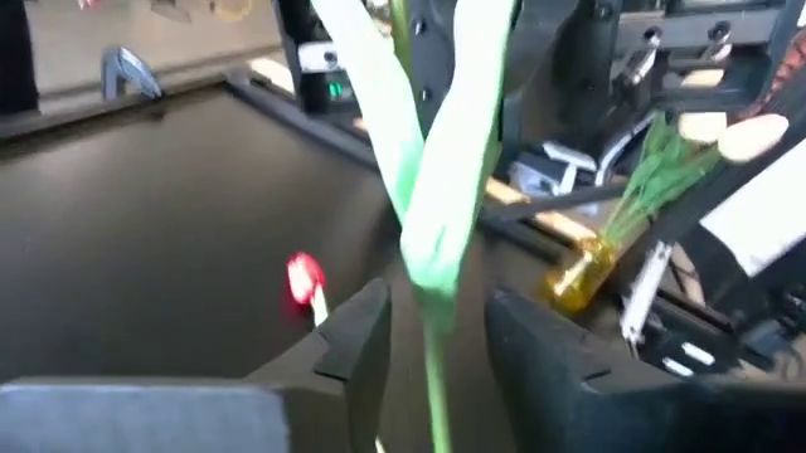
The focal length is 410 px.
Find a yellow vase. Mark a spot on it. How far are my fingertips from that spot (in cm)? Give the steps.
Where the fingertips would meet: at (443, 301), depth ≈ 11.0 cm
Yellow vase: at (574, 278), depth ≈ 55.6 cm
Forward = object depth - fingertip depth = 55.6 - 11.0 = 44.6 cm
Right of the fingertips ≈ 22.1 cm
Down from the fingertips ≈ 4.7 cm
Straight-line distance = sqrt(forward^2 + right^2 + down^2) = sqrt(44.6^2 + 22.1^2 + 4.7^2) = 50.0 cm
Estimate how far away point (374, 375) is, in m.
0.075
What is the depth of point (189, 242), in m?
0.403
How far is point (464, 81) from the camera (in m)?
0.094
